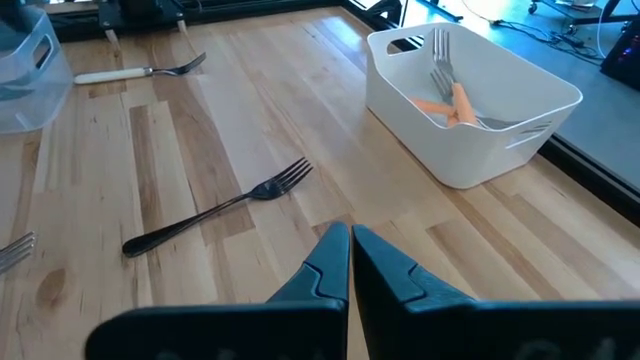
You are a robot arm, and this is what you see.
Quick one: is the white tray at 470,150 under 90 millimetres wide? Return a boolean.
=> false
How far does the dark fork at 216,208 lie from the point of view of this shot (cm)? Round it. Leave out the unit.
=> 29
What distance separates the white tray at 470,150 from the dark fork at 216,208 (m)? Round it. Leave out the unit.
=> 0.23
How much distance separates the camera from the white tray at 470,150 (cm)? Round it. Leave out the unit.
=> 28
